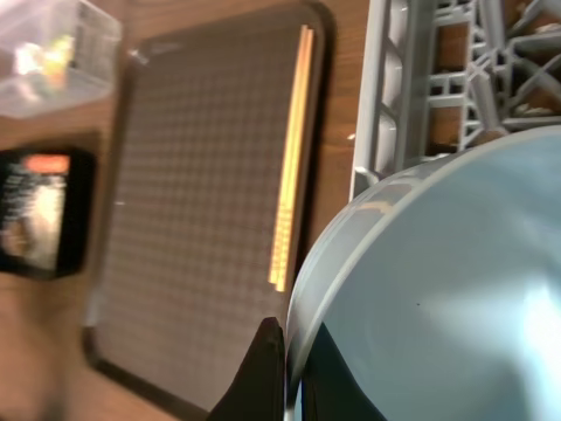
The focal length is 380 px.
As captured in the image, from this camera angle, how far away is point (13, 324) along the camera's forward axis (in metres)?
0.608

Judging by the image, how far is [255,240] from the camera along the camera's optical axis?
361 mm

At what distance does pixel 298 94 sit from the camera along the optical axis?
1.146 feet

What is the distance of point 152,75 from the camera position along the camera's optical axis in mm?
478

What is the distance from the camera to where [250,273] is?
36.1 centimetres

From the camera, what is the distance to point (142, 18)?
1.674ft

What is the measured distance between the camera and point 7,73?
2.153 ft

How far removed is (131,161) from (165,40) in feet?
0.512

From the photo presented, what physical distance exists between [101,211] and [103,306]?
0.405ft

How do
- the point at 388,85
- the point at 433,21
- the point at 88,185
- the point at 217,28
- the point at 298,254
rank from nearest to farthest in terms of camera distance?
1. the point at 388,85
2. the point at 433,21
3. the point at 298,254
4. the point at 217,28
5. the point at 88,185

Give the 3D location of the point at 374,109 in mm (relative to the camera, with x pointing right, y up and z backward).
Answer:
(52, 56, -207)

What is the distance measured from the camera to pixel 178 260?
16.38 inches

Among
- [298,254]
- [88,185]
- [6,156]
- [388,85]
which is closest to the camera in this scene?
[388,85]

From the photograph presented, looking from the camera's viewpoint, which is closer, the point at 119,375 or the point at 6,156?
the point at 119,375

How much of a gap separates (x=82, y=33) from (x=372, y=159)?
455mm

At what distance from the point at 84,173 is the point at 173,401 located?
31.3cm

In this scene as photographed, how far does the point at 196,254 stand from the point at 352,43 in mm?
255

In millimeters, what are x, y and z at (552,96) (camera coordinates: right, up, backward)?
(171, 72, -229)

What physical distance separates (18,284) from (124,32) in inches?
16.67

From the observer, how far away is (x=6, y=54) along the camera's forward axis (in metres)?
0.656

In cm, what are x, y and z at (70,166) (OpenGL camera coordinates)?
(-27.5, 5.8, -50.7)

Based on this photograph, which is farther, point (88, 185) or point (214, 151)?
point (88, 185)

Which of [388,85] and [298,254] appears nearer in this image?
[388,85]
